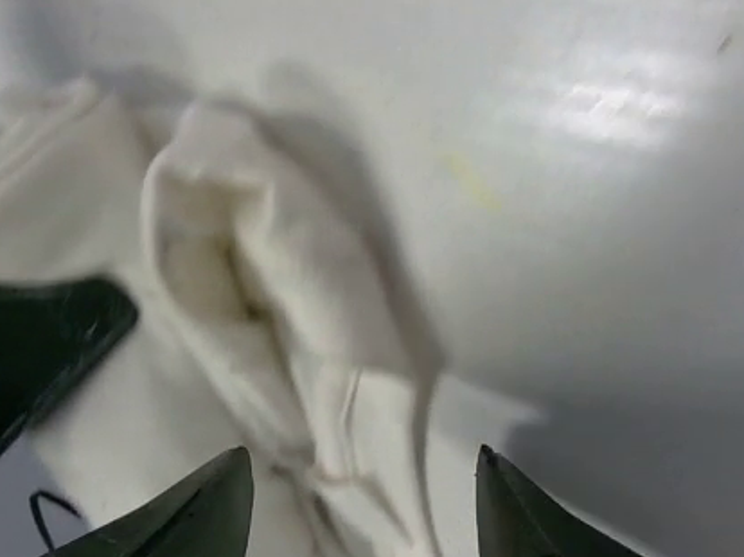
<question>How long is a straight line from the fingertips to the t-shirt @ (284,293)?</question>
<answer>roughly 1.5 in</answer>
